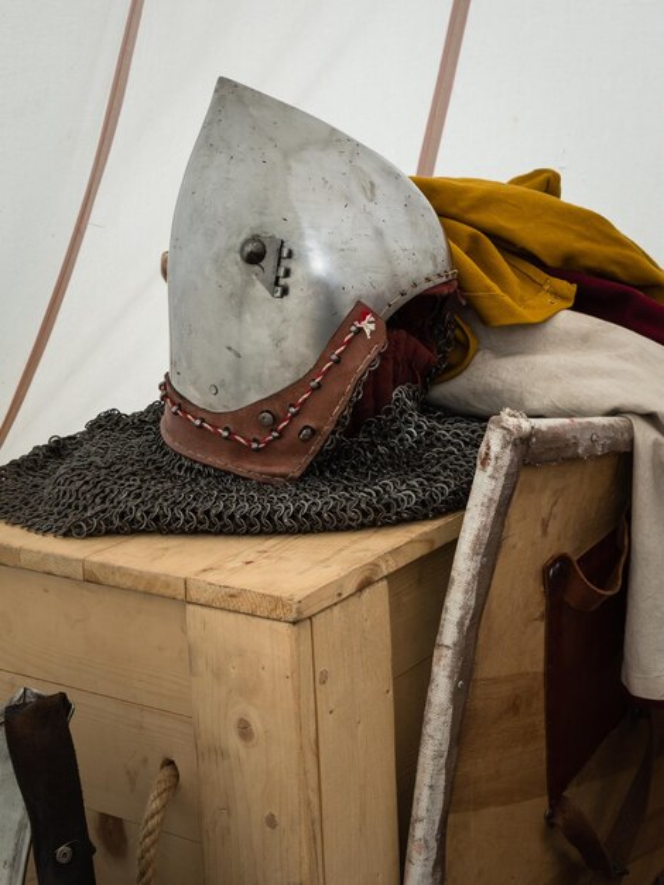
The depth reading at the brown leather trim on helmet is 1.5 meters.
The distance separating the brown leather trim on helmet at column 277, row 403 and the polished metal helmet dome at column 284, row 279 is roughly 0.1 meters.
